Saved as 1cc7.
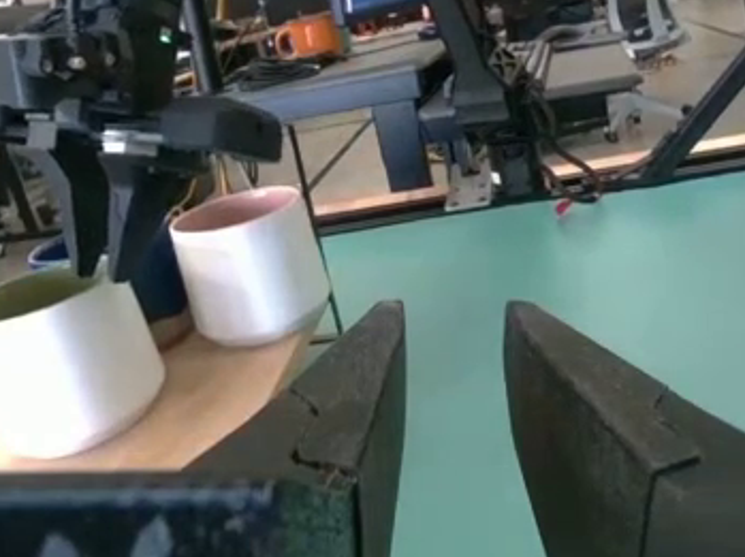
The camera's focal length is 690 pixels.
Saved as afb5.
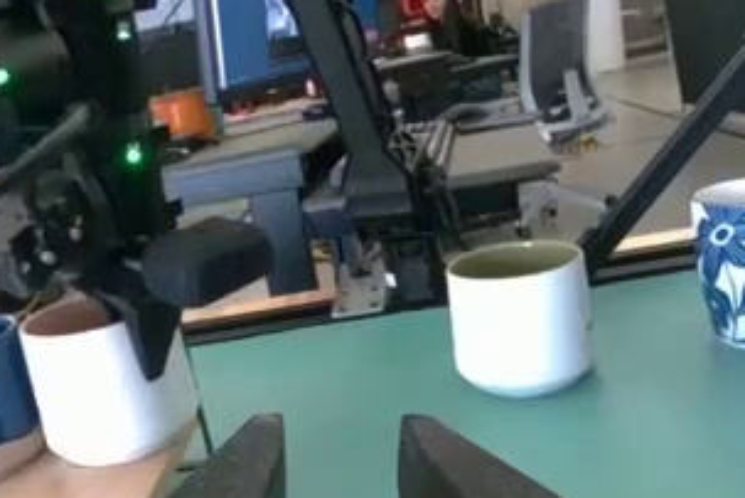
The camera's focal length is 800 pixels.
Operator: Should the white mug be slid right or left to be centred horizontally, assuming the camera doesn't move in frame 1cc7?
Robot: Right.
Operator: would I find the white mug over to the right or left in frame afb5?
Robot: Right.
